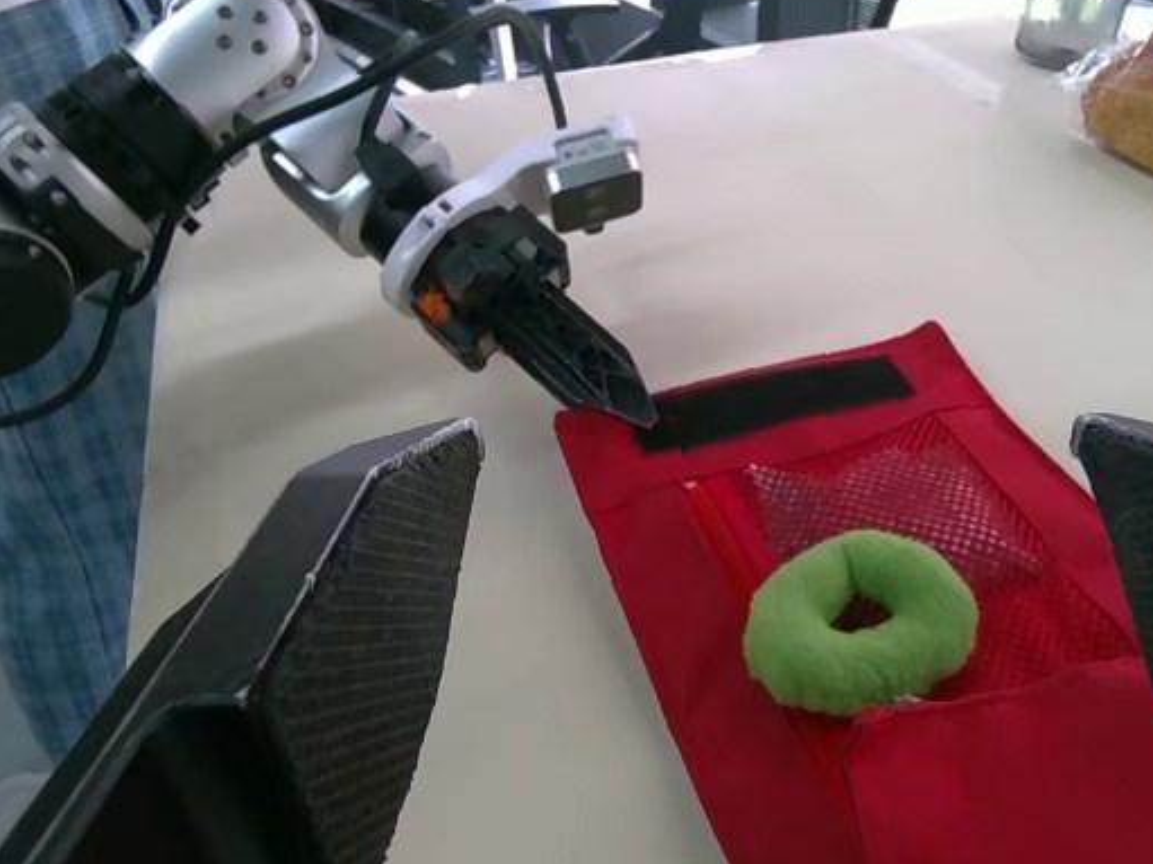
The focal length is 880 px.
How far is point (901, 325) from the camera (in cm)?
43.0
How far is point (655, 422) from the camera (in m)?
0.37
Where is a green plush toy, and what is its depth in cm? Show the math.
Position in the image: (820, 668)
Edge pixels: (745, 654), (968, 590)
Size in pixels = sqrt((968 - 745)**2 + (654 - 590)**2) = 232 px
Actual size ~ 7.4 cm
Depth = focal length * actual size / size in pixels = 880 * 7.4 / 232 = 28.1 cm
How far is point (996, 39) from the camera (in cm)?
78.6
